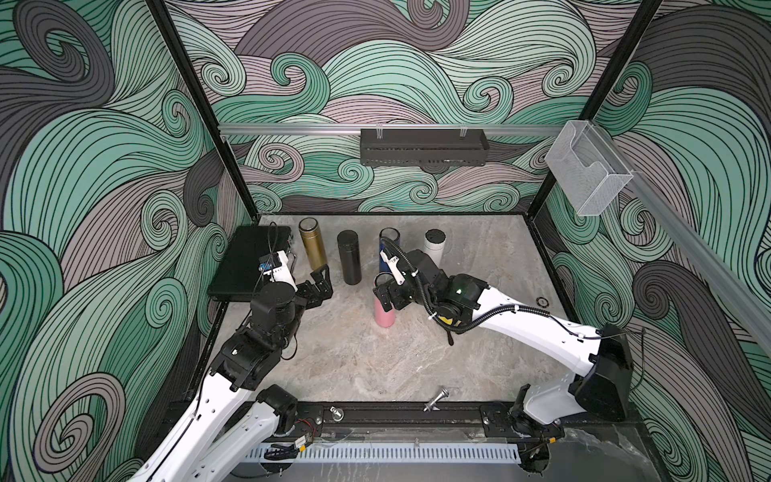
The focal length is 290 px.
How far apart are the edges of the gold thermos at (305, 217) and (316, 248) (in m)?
0.11
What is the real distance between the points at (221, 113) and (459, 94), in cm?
76.1
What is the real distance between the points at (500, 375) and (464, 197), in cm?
69.2
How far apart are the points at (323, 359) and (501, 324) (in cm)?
56.1
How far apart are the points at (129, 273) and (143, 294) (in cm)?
7.2
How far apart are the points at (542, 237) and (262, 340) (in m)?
1.14
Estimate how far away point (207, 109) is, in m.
0.91
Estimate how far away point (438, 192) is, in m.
1.21
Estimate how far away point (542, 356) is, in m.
0.86
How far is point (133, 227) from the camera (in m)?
0.67
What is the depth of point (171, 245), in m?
0.79
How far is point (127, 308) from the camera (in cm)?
65.8
